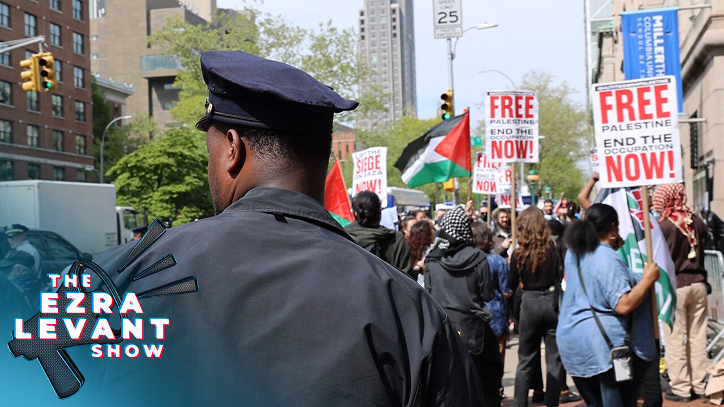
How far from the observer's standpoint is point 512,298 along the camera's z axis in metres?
10.0

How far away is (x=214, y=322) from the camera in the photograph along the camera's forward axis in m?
1.34

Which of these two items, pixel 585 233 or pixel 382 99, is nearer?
pixel 585 233

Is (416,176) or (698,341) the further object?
(416,176)

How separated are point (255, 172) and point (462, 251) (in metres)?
5.39

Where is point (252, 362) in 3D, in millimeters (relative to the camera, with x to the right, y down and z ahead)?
(-187, 273, 1341)

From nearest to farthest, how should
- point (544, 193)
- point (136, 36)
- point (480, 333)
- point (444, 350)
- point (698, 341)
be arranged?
point (444, 350) < point (480, 333) < point (698, 341) < point (544, 193) < point (136, 36)

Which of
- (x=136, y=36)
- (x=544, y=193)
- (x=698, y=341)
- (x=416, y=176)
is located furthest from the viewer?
(x=136, y=36)

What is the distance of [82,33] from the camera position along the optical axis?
2212 inches

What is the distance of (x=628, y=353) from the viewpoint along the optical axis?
5230 mm

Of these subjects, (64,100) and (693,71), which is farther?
(64,100)

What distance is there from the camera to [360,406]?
138 cm

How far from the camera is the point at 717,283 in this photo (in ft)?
32.0

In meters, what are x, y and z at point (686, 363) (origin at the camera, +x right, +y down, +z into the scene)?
(3.31, 1.63, 7.98)

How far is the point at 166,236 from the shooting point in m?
1.44

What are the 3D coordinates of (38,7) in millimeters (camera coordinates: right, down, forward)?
(-20278, -12330, 49125)

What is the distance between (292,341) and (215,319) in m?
0.14

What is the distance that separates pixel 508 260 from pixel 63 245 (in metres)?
8.18

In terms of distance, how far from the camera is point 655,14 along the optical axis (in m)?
18.2

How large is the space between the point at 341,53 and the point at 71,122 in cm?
2688

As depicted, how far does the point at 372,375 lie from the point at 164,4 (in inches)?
2929

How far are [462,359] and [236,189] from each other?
0.57 meters

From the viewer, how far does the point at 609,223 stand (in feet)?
18.1
